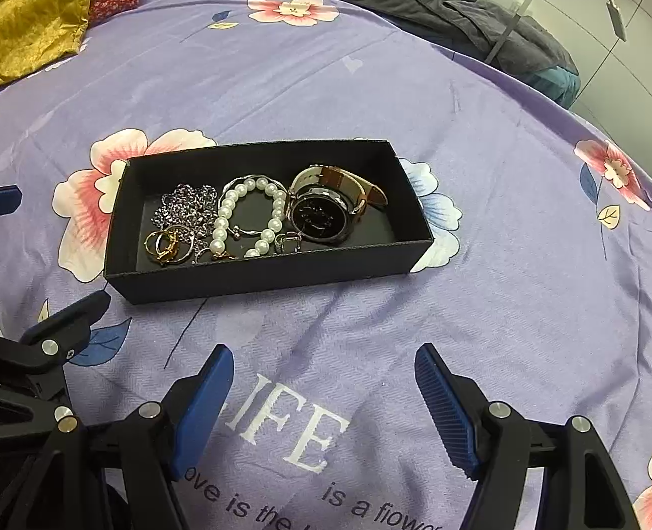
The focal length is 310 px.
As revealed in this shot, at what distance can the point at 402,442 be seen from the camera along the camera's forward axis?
0.511ft

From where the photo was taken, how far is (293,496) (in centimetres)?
13.7

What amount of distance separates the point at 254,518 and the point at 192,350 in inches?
4.28

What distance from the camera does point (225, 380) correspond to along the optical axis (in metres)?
0.11

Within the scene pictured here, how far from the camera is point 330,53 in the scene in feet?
1.15

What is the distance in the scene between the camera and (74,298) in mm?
164

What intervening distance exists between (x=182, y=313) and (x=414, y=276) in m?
0.16

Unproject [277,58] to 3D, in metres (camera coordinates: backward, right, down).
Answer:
(-0.327, -0.061, -0.263)

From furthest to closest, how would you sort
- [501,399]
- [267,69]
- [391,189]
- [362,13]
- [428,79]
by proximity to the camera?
[362,13] > [428,79] > [267,69] > [391,189] > [501,399]

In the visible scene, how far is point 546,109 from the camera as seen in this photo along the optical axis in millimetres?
339

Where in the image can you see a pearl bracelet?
[248,215]

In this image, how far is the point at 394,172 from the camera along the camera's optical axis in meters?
0.22

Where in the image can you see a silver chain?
(183, 210)

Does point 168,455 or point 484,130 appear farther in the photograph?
point 484,130

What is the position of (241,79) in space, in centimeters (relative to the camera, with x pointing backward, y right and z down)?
(-29.7, -9.6, -21.2)

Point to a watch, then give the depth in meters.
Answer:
(321, 210), 0.199 meters

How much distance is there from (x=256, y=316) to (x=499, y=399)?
17.1 cm

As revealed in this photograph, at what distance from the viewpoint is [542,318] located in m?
0.20

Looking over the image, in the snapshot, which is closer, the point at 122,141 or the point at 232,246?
the point at 232,246

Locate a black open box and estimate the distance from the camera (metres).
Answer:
(263, 273), 0.172 metres

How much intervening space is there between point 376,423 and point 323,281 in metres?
0.09
